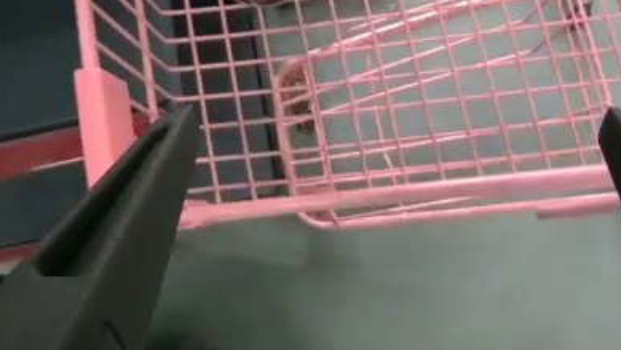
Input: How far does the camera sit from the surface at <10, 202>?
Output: Roughly 903 millimetres.
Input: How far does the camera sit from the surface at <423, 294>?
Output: Roughly 918 millimetres.
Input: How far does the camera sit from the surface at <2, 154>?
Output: Roughly 488 millimetres.
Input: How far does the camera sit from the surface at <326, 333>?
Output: Roughly 938 millimetres.
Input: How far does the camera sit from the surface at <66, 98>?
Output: Roughly 471 millimetres.
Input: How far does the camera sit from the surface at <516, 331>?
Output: Roughly 898 millimetres.
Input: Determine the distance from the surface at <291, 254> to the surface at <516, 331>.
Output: The distance is about 415 millimetres.
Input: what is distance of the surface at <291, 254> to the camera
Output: Depth: 947 millimetres.
